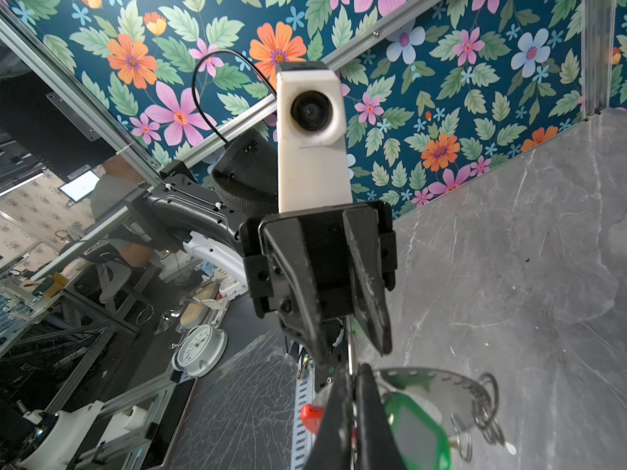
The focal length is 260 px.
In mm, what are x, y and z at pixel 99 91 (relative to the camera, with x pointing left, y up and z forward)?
(441, 284, 623)

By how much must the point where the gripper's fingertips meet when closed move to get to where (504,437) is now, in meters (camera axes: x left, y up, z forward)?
(-0.220, -0.186, 0.204)

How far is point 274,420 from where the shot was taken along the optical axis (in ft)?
1.667

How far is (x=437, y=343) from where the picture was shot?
16.49 inches

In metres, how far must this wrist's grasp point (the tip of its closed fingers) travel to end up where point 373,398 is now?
0.021

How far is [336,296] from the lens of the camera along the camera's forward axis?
0.179m

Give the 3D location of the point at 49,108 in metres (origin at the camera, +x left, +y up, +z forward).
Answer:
(0.600, 0.275, 0.705)

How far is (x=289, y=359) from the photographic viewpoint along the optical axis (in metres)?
0.580

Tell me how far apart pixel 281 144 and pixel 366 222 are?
0.072m

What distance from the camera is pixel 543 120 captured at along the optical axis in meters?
0.599

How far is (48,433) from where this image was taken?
2.550 ft

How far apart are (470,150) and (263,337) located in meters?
0.702

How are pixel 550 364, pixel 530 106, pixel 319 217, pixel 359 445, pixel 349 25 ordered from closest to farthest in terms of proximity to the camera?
pixel 359 445 → pixel 319 217 → pixel 550 364 → pixel 349 25 → pixel 530 106

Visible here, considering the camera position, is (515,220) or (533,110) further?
(533,110)

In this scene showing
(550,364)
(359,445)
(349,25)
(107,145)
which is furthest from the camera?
(107,145)

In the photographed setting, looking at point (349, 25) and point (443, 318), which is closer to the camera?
point (443, 318)

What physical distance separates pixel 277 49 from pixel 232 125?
0.588 feet

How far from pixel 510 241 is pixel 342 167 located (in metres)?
0.450

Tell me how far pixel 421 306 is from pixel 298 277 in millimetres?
415

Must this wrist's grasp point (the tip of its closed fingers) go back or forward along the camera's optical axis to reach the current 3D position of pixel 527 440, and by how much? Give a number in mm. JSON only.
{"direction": "forward", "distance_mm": 189}

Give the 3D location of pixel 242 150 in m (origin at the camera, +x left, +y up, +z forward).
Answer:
(0.058, 0.069, 0.238)

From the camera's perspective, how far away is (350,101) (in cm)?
61.0

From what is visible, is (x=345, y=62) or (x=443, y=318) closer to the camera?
(x=443, y=318)

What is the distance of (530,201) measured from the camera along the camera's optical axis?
18.96 inches

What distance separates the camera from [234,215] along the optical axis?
329 millimetres

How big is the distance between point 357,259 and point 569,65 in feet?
2.636

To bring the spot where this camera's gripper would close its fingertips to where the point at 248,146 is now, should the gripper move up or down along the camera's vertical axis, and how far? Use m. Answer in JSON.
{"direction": "up", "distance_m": 0.121}
